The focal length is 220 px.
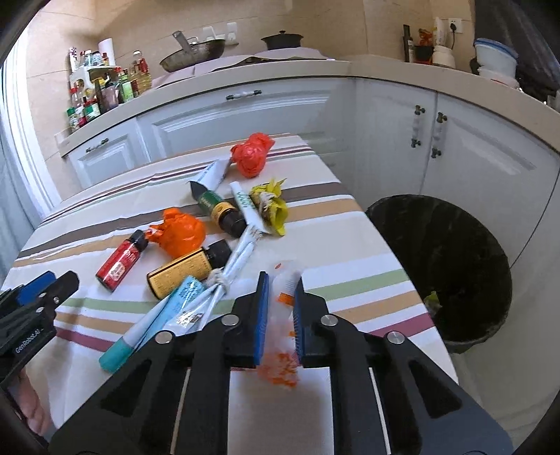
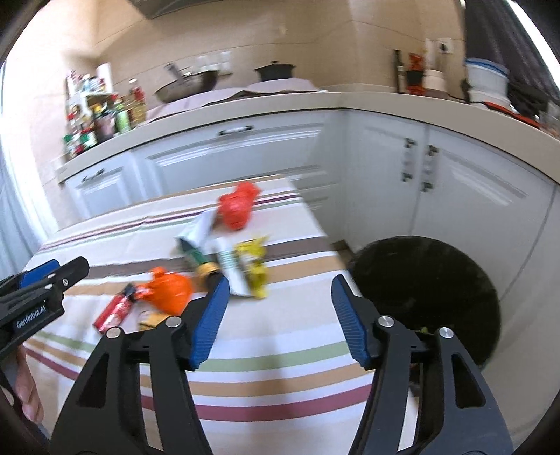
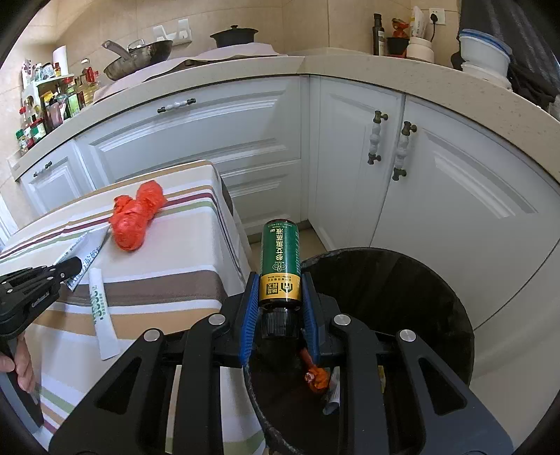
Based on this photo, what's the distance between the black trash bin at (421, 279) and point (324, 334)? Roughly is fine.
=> Best guess: 0.25 meters.
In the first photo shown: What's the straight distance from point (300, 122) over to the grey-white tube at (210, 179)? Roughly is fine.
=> Around 0.61 meters, point to point.
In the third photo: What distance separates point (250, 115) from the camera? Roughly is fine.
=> Depth: 0.62 meters.
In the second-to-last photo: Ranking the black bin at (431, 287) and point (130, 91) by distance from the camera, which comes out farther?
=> Point (130, 91) is the more distant one.
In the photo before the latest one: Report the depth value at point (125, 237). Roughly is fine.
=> Around 0.32 meters.
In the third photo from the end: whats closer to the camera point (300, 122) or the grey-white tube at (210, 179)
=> the grey-white tube at (210, 179)
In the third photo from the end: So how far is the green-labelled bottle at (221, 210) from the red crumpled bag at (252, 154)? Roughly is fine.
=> Close to 0.10 meters.
